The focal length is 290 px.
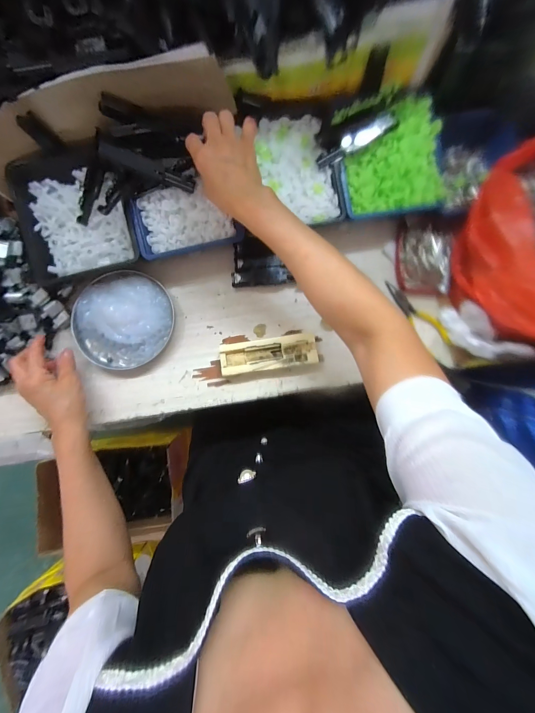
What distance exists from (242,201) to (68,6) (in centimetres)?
26.0

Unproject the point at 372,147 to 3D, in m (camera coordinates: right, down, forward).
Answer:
(0.146, -0.293, 0.404)

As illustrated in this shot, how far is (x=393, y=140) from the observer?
1.325 feet

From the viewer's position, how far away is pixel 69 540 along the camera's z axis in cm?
34.4

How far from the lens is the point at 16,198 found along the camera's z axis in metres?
0.398

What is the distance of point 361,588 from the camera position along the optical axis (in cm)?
18.3

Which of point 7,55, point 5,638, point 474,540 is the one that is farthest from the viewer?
point 5,638

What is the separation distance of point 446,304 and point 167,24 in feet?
1.600

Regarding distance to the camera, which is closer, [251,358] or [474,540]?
[474,540]

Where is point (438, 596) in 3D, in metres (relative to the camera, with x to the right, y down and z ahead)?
(0.090, 0.126, 0.155)

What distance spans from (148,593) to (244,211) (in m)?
0.371

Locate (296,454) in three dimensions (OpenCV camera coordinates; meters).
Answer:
(0.047, 0.159, 0.479)

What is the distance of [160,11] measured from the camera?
0.305m

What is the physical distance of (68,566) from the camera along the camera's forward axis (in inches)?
13.11

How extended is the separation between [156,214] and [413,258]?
39.1cm

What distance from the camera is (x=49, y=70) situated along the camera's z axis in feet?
1.001

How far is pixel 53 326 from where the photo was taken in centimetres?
43.2

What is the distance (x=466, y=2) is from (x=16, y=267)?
639 millimetres

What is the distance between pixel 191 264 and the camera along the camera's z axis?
0.462 meters

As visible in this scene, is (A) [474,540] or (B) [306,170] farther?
(B) [306,170]

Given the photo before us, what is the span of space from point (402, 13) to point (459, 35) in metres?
0.090

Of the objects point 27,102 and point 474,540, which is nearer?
point 474,540

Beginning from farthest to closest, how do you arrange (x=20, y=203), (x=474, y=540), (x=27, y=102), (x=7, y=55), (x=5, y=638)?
(x=5, y=638)
(x=20, y=203)
(x=27, y=102)
(x=7, y=55)
(x=474, y=540)
